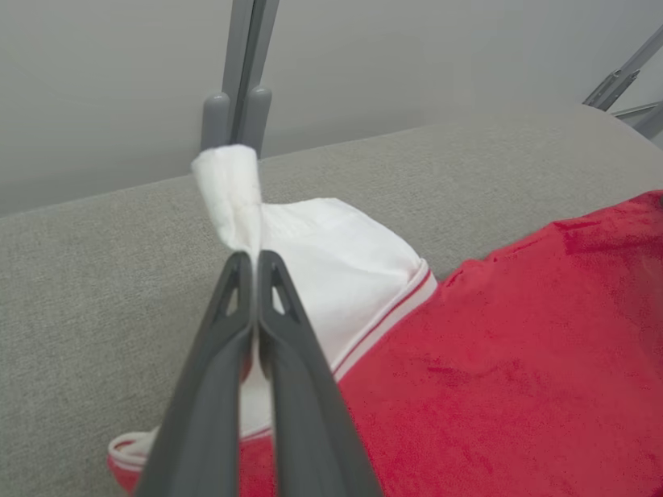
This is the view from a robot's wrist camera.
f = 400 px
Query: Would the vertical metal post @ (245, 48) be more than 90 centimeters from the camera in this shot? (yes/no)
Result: No.
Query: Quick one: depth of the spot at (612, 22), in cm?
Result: 87 centimeters.
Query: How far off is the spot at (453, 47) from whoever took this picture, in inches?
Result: 28 inches.
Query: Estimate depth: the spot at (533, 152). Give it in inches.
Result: 18 inches.
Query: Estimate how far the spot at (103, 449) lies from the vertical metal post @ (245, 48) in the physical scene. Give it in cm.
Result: 49 centimeters.
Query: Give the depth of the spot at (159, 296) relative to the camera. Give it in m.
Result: 0.23 meters.
